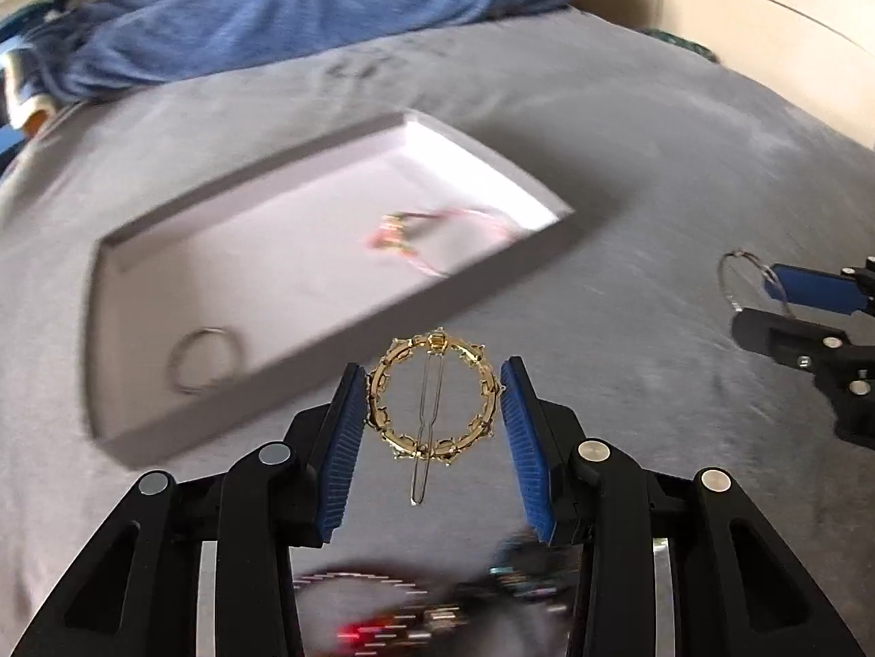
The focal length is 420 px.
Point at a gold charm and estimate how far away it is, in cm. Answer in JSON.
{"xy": [422, 446], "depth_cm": 11.2}
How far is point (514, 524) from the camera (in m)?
0.150
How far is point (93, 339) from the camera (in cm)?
19.1
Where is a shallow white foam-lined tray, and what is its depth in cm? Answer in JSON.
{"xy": [263, 255], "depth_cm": 27.5}
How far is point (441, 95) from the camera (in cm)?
47.1
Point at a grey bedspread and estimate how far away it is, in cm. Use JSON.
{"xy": [676, 159], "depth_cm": 35.6}
